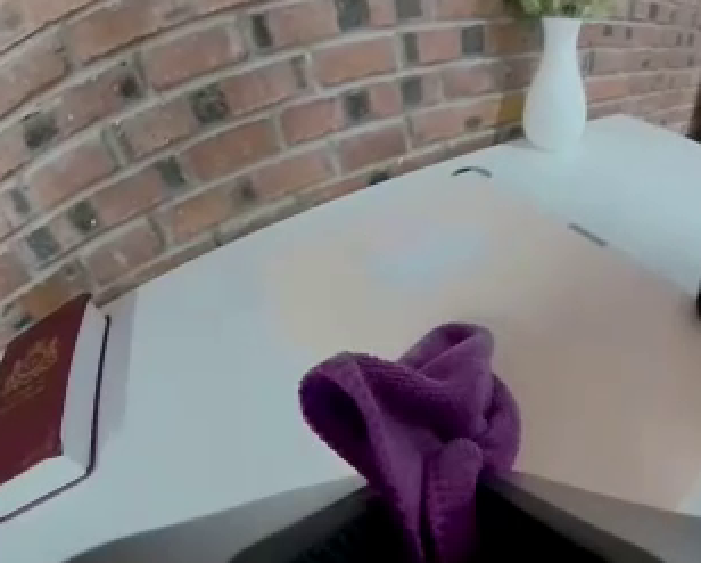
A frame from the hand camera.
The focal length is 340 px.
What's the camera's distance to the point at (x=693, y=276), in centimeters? 24.1
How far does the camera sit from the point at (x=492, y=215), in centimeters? 28.8
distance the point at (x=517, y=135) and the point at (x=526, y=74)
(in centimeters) 11.4
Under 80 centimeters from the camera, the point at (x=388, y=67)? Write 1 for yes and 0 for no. 1
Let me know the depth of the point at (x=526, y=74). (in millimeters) 507
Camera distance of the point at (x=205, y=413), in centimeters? 28.9
